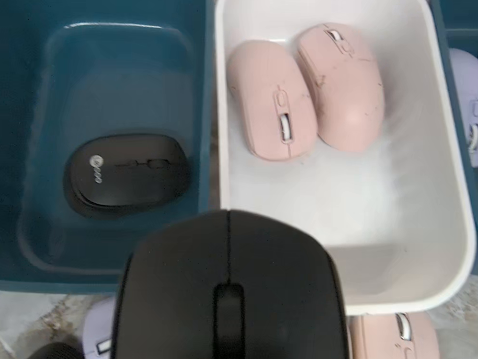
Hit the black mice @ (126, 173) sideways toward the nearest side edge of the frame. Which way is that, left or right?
left
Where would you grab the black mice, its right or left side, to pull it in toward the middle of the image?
right
